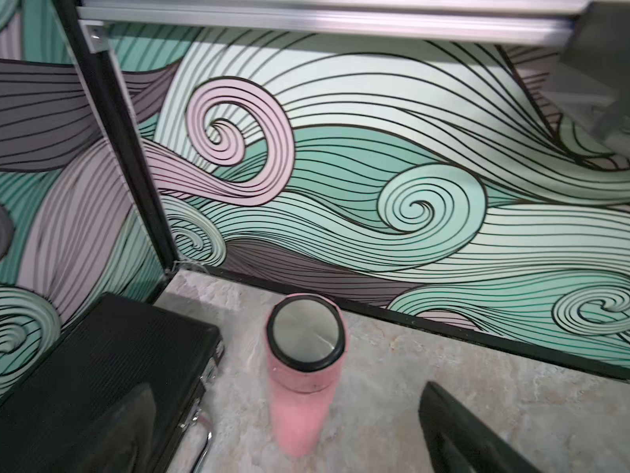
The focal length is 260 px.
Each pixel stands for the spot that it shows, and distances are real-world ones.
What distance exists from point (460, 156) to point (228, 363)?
407 millimetres

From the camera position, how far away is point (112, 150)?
0.376 m

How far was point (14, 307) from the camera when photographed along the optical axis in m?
0.279

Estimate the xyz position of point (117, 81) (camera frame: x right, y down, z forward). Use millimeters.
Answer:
(-272, -201, 340)

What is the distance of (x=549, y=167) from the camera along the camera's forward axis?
32.7cm

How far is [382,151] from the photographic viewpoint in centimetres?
34.9

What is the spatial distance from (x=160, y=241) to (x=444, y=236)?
49.5 centimetres

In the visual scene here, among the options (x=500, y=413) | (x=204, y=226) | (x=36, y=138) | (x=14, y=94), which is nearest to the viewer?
(x=14, y=94)

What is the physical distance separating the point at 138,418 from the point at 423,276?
44.4cm

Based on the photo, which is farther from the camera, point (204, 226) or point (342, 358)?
point (204, 226)

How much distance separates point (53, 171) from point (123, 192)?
11.0cm

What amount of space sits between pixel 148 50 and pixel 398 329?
52.7cm

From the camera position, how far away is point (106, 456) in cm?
6.1

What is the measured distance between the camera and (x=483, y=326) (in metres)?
0.489

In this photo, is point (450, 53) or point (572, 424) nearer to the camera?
point (450, 53)

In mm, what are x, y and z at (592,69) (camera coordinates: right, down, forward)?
(181, -103, 198)

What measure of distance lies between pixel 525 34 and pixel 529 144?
121 millimetres

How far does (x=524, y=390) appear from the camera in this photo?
16.20 inches

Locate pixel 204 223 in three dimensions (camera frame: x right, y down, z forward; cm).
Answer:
(-21.0, -2.2, 47.8)

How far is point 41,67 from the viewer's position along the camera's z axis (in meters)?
0.275

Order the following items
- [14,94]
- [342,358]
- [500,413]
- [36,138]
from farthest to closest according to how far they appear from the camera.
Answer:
[500,413] → [36,138] → [14,94] → [342,358]

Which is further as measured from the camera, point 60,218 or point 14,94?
point 60,218

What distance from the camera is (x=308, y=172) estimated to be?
382 millimetres
